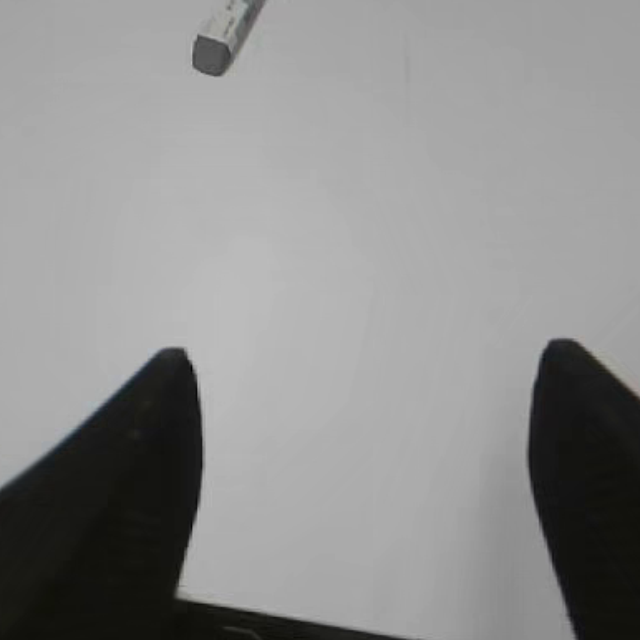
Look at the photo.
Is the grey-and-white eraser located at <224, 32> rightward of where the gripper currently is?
No.
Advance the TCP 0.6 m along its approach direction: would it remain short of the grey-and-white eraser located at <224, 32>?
No.
